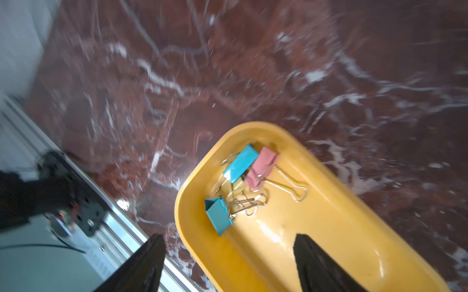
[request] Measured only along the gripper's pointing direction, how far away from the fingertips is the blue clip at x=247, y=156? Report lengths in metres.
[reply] 0.121 m.
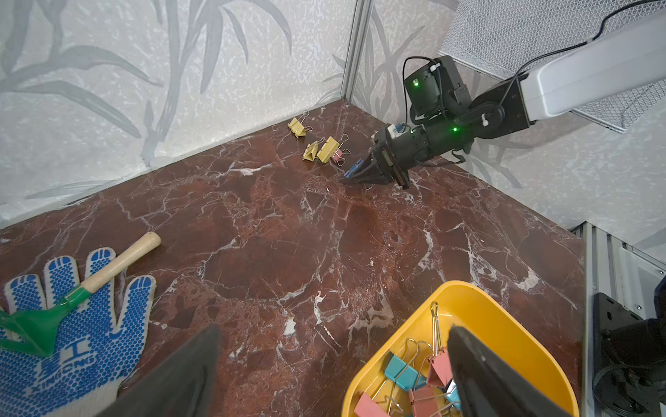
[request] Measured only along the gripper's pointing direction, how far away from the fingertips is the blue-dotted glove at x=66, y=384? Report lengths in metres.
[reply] 0.068 m.
